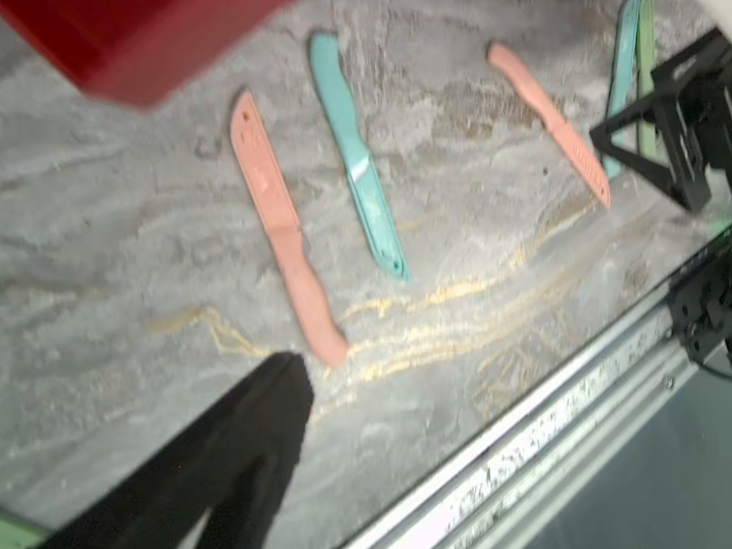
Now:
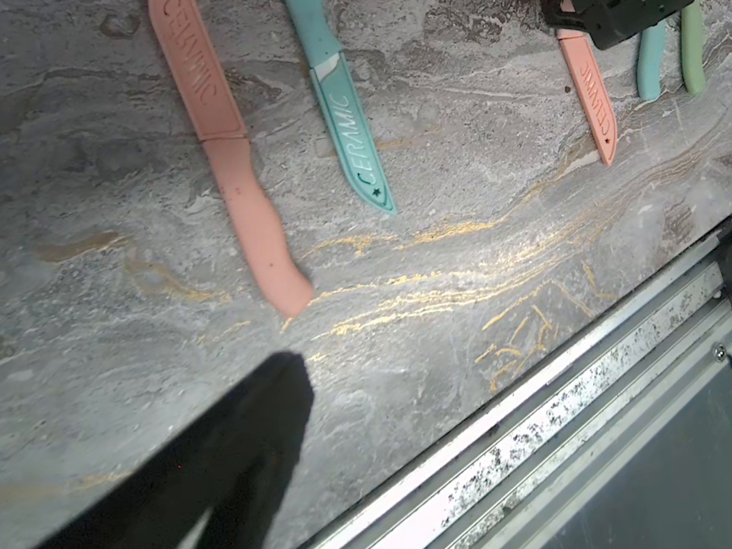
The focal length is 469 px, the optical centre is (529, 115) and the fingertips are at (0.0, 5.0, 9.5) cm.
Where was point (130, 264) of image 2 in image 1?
[214, 331]
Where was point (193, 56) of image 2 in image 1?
[262, 169]
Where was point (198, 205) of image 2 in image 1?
[263, 283]
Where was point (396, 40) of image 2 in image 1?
[411, 143]
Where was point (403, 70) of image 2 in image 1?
[416, 167]
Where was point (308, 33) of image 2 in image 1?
[346, 144]
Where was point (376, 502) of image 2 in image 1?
[394, 512]
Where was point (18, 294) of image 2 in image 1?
[136, 358]
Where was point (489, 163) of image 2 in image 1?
[483, 236]
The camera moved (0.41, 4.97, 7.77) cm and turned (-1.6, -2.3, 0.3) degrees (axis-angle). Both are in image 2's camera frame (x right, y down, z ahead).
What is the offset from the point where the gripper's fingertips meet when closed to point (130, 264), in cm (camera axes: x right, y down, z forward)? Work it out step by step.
In image 1: (214, 331)
Lens distortion: small
Without the rotation = (214, 331) rotated by (1.6, 2.3, -0.3) degrees = (245, 312)
Parallax in x = 245 - 130 = 115 px
Pixels from centre = 245 - 529 = -284 px
Depth = (focal length * move right - pixels from centre * move ahead) / parallax = (469 * 0.41 - (-284) * 7.77) / 115 = (192.29 - (-2206.68)) / 115 = 2398.97 / 115 = 20.9 cm
Right of the camera: about -17.8 cm
Down from the camera: about 6.3 cm
From the fingertips = (right, down, depth) - fingertips = (-17.8, 6.3, 20.9) - (0.0, 5.0, 9.5) = (-17.8, 1.3, 11.4) cm
Between the fingers? no
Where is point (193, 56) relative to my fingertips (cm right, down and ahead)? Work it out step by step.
In image 1: (262, 169)
Lens distortion: small, but non-square pixels can throw off triangulation
Depth: about 21.9 cm
Right of the camera: about -15.7 cm
Down from the camera: about -2.5 cm
From the fingertips = (right, down, depth) - fingertips = (-15.7, -2.5, 21.9) - (0.0, 5.0, 9.5) = (-15.7, -7.5, 12.4) cm
Between the fingers? no
